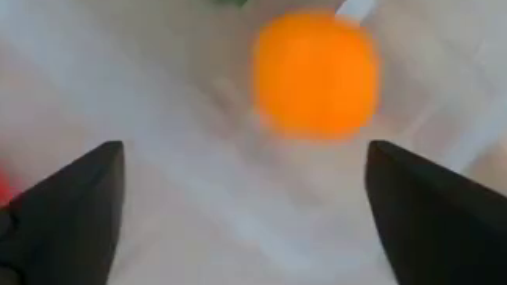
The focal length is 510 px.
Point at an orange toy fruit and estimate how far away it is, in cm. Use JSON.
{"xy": [315, 60], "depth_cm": 19.3}
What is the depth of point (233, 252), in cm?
25.1
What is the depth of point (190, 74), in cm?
23.7
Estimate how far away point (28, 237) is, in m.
0.064
